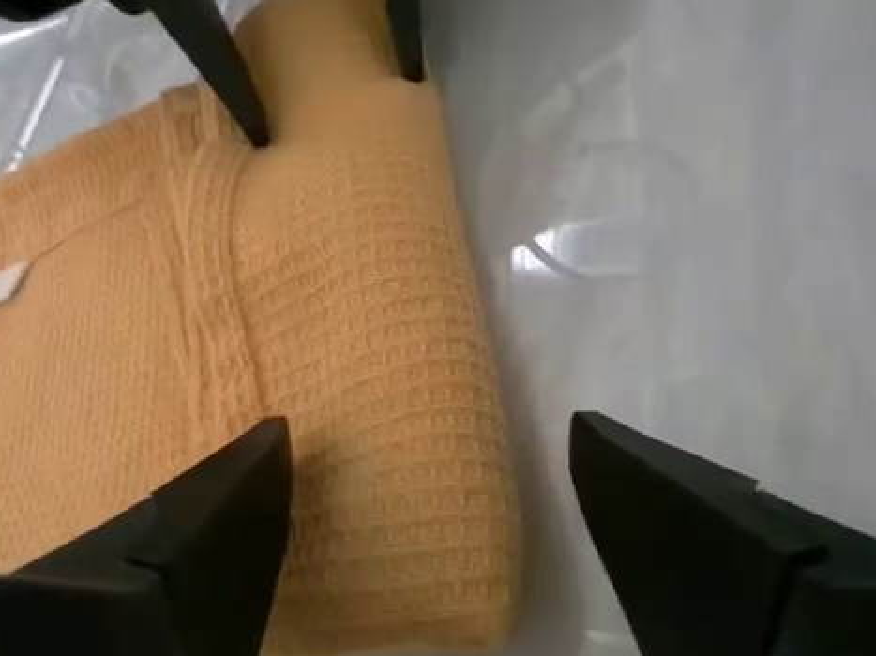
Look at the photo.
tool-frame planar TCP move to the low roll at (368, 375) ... Left by 1 centimeter, then up by 1 centimeter
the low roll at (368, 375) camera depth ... 12 centimeters
